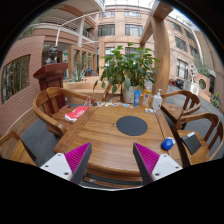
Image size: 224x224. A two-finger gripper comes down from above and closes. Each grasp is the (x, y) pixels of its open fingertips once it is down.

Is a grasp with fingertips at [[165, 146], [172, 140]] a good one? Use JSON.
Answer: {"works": false, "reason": "finger_hits_object"}

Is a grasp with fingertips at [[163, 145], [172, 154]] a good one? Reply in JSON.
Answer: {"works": false, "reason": "finger_hits_object"}

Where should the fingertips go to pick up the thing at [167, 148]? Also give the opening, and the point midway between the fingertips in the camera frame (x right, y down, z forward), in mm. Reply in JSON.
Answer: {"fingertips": [[163, 140], [172, 148]], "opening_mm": 83, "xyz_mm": [315, 182, 390]}

